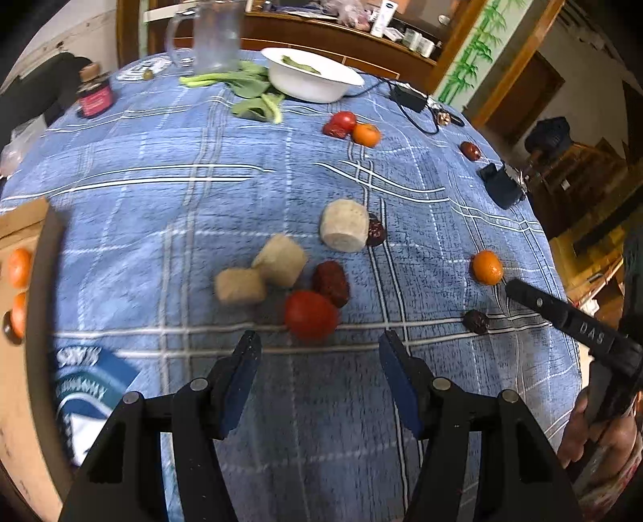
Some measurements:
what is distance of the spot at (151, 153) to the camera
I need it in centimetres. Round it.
18 centimetres
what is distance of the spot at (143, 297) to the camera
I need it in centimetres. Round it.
13 centimetres
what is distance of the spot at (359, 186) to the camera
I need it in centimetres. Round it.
21 centimetres
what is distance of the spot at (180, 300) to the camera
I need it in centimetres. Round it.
14 centimetres
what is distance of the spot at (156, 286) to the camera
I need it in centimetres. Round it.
14 centimetres
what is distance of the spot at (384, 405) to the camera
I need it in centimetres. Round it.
14 centimetres
